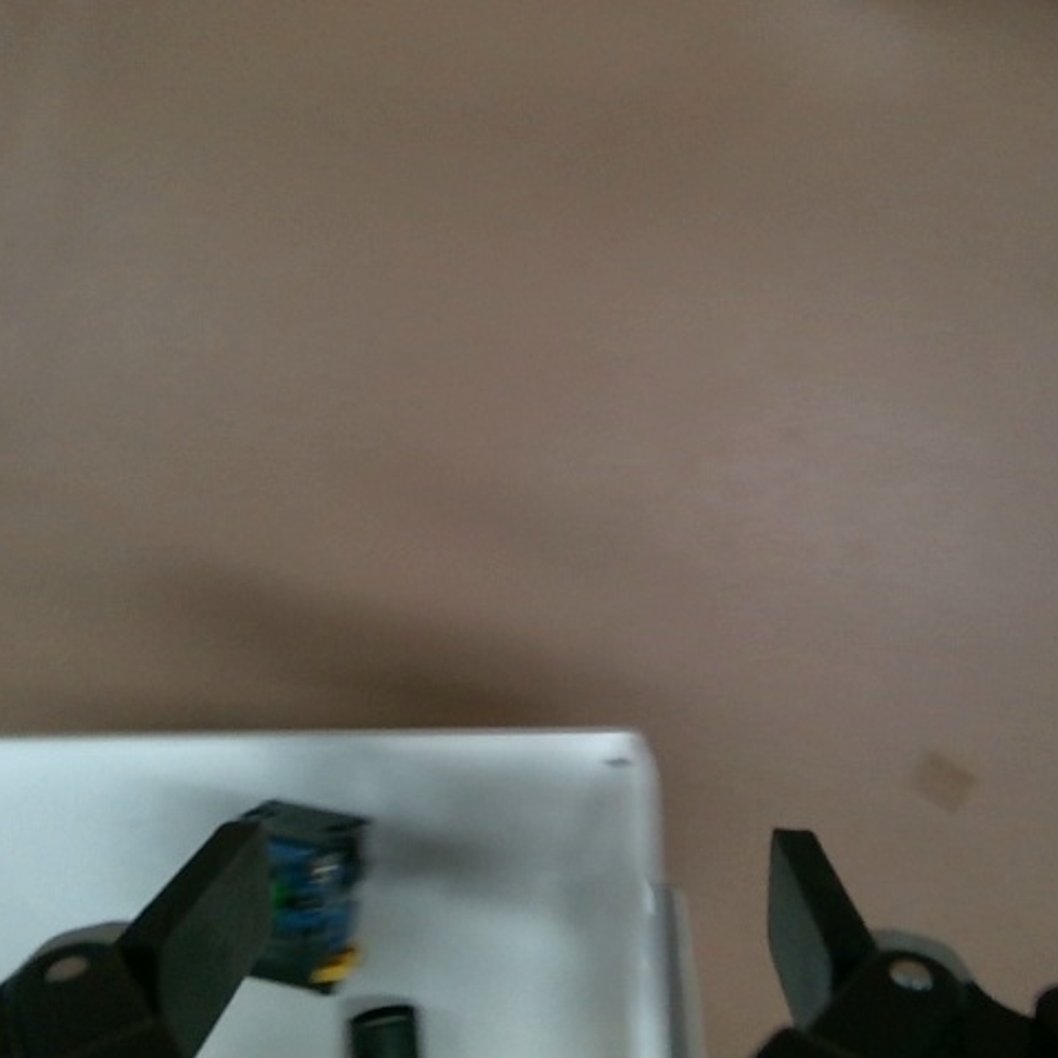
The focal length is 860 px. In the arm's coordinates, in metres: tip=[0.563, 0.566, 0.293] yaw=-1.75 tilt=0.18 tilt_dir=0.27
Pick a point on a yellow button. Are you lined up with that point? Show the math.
Yellow button: at (334, 968)
Going straight down, the gripper lands at: (566, 751)
Offset right in the picture ≈ -0.063 m
Offset up in the picture ≈ -0.056 m
Picture right, in the arm's axes = (cos(yaw), sin(yaw)) = (cos(-1.75), sin(-1.75)) = (-0.178, -0.984)
Picture up, in the arm's axes = (-sin(yaw), cos(yaw)) = (0.984, -0.178)
Move = offset right * picture right + offset up * picture up = -0.063 * (-0.178, -0.984) + (-0.056) * (0.984, -0.178) = (-0.044, 0.072) m
Target = tip + move = (0.563, 0.566) + (-0.044, 0.072) = (0.519, 0.638) m
Distance to move = sqrt((-0.044)^2 + 0.072^2) = 0.084 m
Lined up (within 0.02 m)? 0.084 >= 0.02, so no
